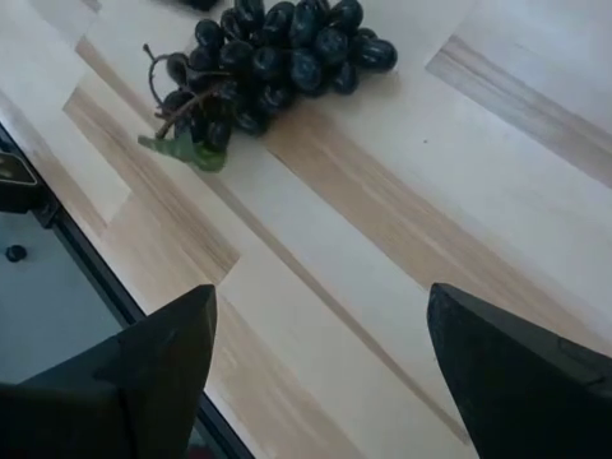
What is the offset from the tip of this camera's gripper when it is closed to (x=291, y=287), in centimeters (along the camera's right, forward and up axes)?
(-1.3, 13.9, -1.6)

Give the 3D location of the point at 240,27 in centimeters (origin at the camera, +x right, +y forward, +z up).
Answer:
(-3.8, 23.6, 11.6)

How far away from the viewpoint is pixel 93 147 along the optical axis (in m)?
0.321

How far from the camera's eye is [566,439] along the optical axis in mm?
62

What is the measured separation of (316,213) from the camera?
0.247 meters

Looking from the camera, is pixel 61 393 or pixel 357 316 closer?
pixel 61 393

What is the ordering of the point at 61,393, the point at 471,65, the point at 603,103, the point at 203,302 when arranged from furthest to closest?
the point at 471,65
the point at 603,103
the point at 203,302
the point at 61,393

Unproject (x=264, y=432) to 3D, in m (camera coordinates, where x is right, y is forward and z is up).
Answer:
(-0.025, 0.247, -0.122)

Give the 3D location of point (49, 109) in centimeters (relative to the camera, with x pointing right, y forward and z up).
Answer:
(-22.3, 34.5, 10.5)

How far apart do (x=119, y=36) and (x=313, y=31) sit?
0.192m

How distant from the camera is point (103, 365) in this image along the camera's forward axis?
0.205 ft

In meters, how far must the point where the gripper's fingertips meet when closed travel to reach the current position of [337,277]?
0.130

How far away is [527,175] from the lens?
0.208 metres

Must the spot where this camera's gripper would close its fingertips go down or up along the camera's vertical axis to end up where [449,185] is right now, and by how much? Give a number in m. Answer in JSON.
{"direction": "up", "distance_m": 0.042}

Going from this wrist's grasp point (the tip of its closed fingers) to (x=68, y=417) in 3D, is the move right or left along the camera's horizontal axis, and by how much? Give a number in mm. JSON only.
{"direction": "left", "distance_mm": 31}

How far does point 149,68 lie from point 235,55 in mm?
106

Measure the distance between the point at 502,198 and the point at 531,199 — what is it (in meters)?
0.012

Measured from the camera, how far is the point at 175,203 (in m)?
0.286

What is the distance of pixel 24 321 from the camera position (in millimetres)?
1794

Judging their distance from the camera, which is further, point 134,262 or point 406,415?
point 134,262

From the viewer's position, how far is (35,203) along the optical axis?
32.6 centimetres

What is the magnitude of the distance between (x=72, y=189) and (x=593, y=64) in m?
0.351

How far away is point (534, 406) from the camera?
0.069 m

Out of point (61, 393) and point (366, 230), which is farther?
point (366, 230)

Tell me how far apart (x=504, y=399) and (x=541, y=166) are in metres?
0.162

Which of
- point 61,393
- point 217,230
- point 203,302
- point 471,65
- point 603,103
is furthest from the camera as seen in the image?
point 217,230

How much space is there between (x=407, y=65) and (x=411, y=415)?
188 millimetres
